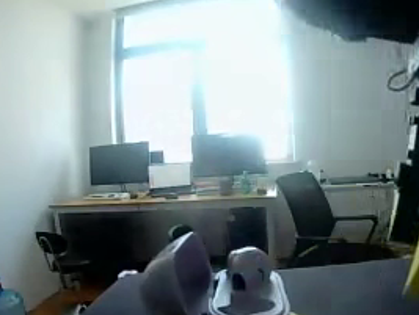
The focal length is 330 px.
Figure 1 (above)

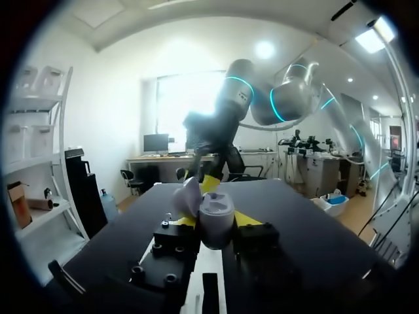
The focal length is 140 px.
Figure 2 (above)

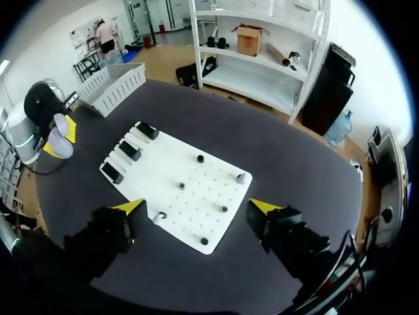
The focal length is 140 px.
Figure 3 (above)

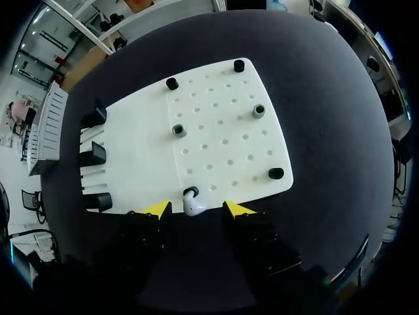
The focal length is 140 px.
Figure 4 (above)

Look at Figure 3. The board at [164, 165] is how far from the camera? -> Roughly 26 centimetres
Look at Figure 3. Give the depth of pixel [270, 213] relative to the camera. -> Roughly 7 centimetres
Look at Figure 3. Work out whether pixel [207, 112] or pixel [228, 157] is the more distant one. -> Pixel [207, 112]
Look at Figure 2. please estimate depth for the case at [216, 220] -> Roughly 8 centimetres
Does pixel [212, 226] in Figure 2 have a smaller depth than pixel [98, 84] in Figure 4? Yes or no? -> Yes
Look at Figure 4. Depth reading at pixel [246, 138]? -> Roughly 13 centimetres
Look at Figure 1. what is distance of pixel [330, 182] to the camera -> Roughly 216 centimetres
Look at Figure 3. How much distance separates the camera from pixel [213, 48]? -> Roughly 104 centimetres
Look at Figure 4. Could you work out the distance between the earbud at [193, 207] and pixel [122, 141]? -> Roughly 12 centimetres
